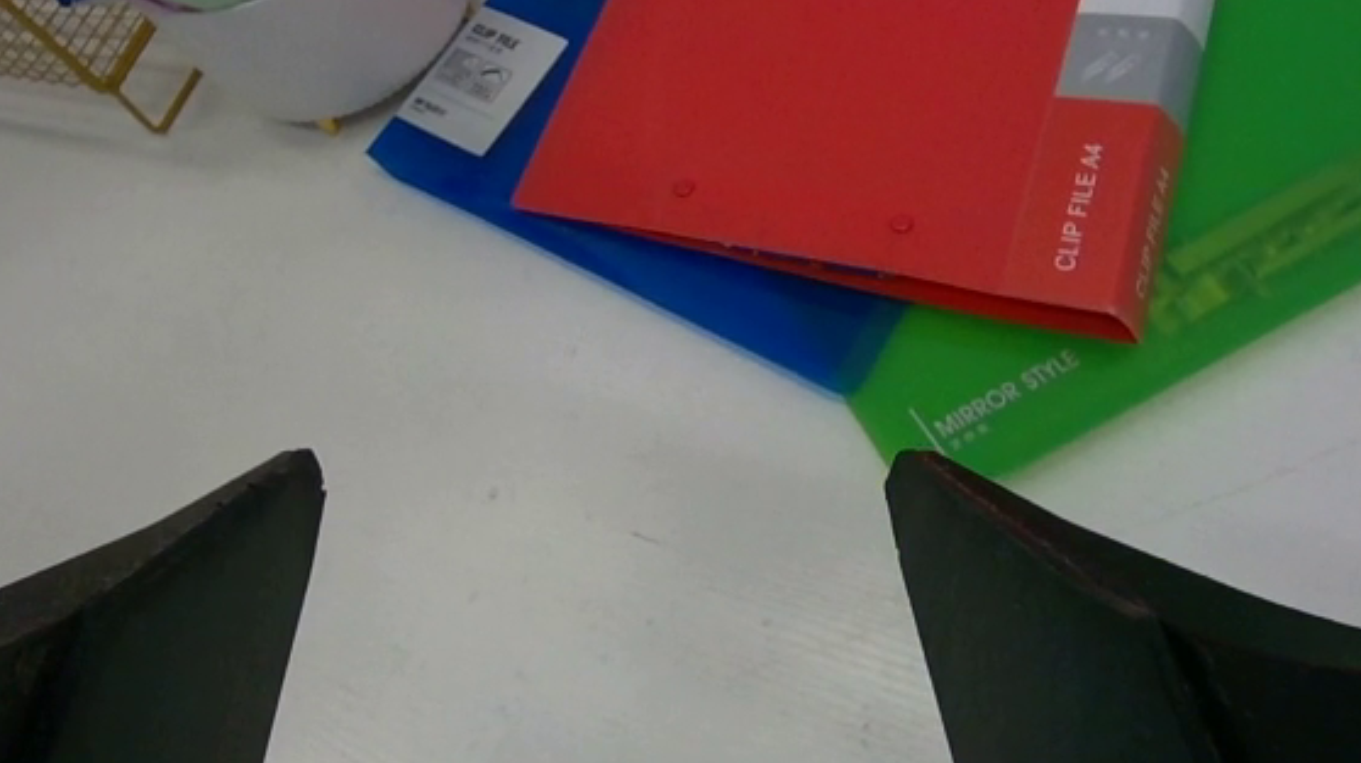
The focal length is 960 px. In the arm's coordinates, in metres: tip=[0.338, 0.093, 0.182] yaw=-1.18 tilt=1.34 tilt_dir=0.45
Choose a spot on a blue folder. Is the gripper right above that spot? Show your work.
Blue folder: at (815, 330)
Spot straight below the gripper: (757, 668)
Gap right in the picture ≈ 0.033 m
Gap up in the picture ≈ 0.117 m
Picture right, in the arm's axes = (cos(yaw), sin(yaw)) = (cos(-1.18), sin(-1.18)) = (0.381, -0.925)
Picture up, in the arm's axes = (-sin(yaw), cos(yaw)) = (0.925, 0.381)
Move = gap right * picture right + gap up * picture up = 0.033 * (0.381, -0.925) + 0.117 * (0.925, 0.381) = (0.121, 0.014) m
Target = tip + move = (0.338, 0.093) + (0.121, 0.014) = (0.459, 0.107) m
Length of the move = sqrt(0.121^2 + 0.014^2) = 0.122 m
Lined up (within 0.02 m)? 0.122 >= 0.02, so no
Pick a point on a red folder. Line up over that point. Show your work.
Red folder: at (842, 74)
Spot straight below the gripper: (757, 668)
Gap right in the picture ≈ 0.057 m
Gap up in the picture ≈ 0.222 m
Picture right, in the arm's axes = (cos(yaw), sin(yaw)) = (cos(-1.18), sin(-1.18)) = (0.381, -0.925)
Picture up, in the arm's axes = (-sin(yaw), cos(yaw)) = (0.925, 0.381)
Move = gap right * picture right + gap up * picture up = 0.057 * (0.381, -0.925) + 0.222 * (0.925, 0.381) = (0.227, 0.032) m
Target = tip + move = (0.338, 0.093) + (0.227, 0.032) = (0.565, 0.125) m
Length of the move = sqrt(0.227^2 + 0.032^2) = 0.229 m
Lined up before moving (within 0.02 m)? 0.229 >= 0.02, so no
